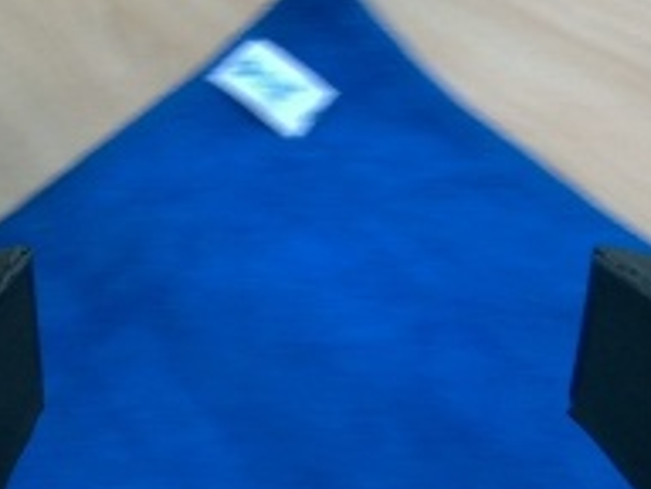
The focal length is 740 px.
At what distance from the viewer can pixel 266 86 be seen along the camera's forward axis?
0.809 feet

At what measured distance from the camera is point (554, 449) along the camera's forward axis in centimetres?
19.1

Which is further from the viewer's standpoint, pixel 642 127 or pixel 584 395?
pixel 642 127

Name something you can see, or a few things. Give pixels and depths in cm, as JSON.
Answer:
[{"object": "label", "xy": [269, 86], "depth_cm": 24.7}]

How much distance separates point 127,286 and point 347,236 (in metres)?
0.07

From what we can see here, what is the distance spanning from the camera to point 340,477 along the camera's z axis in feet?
0.60

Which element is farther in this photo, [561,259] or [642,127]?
[642,127]

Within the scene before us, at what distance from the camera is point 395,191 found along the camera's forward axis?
0.778 feet

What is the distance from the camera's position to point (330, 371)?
0.20 metres

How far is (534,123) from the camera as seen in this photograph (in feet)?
0.85

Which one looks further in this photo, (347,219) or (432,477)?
(347,219)

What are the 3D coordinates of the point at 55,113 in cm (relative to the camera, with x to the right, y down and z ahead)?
(-9.6, -4.7, 25.3)

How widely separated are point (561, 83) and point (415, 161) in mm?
67

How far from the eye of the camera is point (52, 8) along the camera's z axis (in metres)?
0.29

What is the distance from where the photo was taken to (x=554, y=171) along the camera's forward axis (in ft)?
0.81

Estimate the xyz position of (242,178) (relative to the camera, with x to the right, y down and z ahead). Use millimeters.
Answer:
(-27, -21, 237)

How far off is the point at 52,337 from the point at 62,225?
0.04 m

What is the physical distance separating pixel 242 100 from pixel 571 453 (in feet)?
0.48
